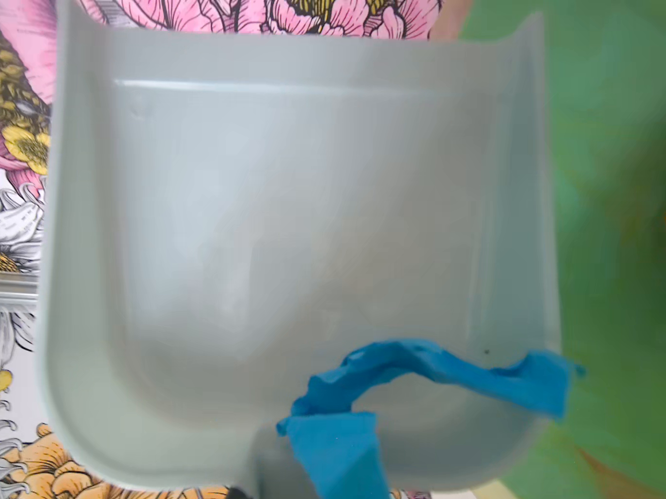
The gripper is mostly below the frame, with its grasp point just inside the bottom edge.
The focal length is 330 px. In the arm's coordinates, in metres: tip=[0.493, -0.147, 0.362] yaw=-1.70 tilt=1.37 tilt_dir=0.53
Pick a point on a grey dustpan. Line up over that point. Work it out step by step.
Grey dustpan: pixel (299, 226)
Going straight down, the gripper lands at: (297, 468)
Error right in the picture ≈ 0.017 m
Error up in the picture ≈ 0.065 m
Picture right, in the arm's axes = (cos(yaw), sin(yaw)) = (cos(-1.70), sin(-1.70)) = (-0.129, -0.992)
Picture up, in the arm's axes = (-sin(yaw), cos(yaw)) = (0.992, -0.129)
Move = error right * picture right + error up * picture up = 0.017 * (-0.129, -0.992) + 0.065 * (0.992, -0.129) = (0.062, -0.025) m
New position = tip + move = (0.493, -0.147) + (0.062, -0.025) = (0.555, -0.172) m
Length of the move = sqrt(0.062^2 + (-0.025)^2) = 0.067 m
Lined up before moving (within 0.02 m)? 0.067 >= 0.02, so no
